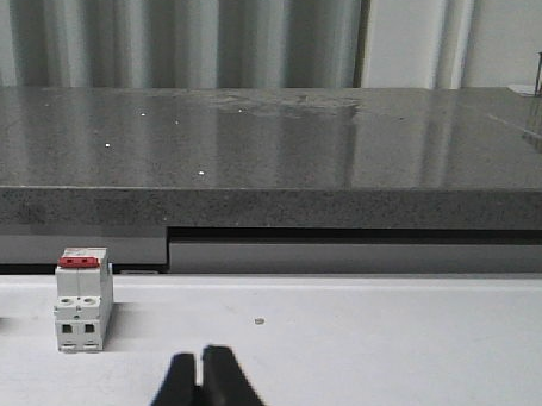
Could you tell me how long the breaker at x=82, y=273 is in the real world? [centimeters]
8.3
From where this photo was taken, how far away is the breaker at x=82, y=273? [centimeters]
46.0
